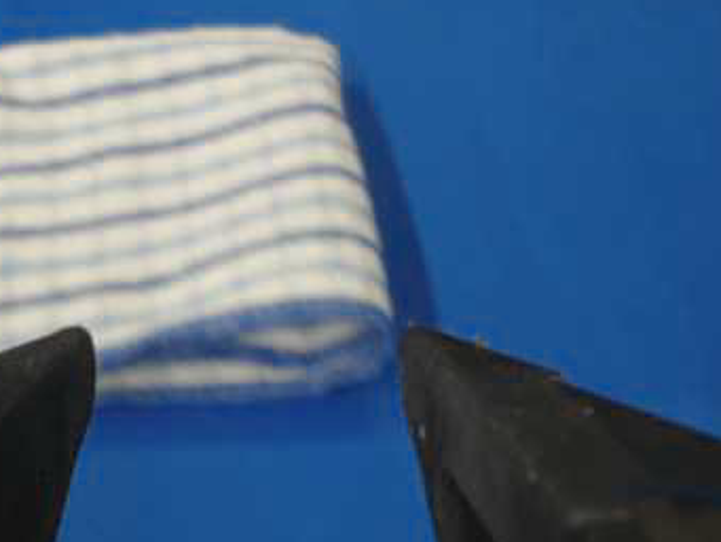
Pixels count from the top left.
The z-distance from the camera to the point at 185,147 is 37 cm.
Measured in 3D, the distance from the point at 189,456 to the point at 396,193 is 10 cm.
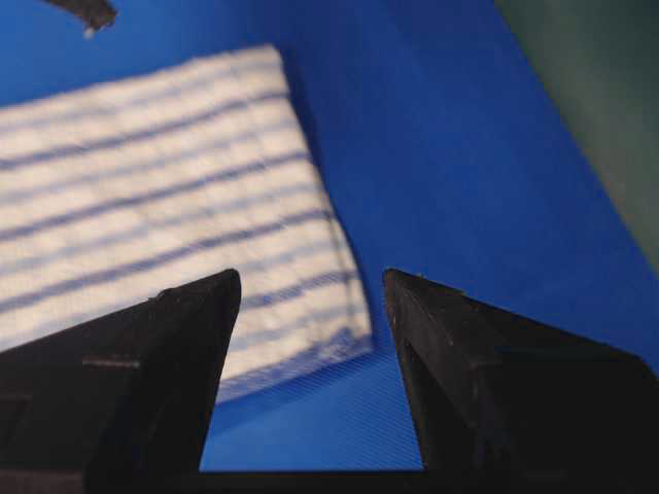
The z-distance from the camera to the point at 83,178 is 28 cm.
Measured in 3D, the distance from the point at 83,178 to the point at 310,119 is 10 cm.
